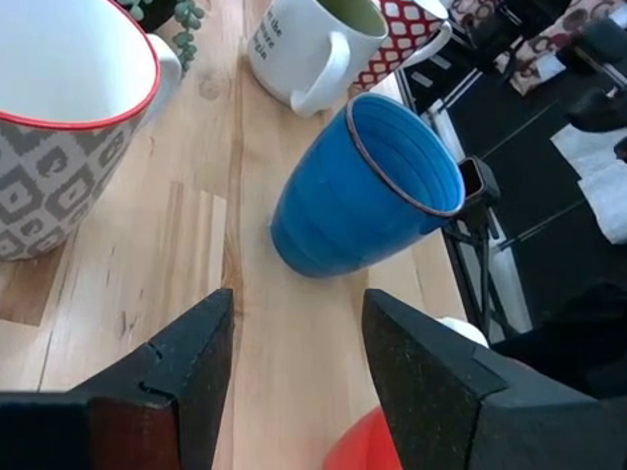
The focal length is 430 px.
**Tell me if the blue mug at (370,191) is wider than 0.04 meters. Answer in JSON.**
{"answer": true}

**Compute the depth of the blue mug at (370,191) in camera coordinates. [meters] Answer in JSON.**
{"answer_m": 0.216}

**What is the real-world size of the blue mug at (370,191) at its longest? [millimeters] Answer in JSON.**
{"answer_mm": 119}

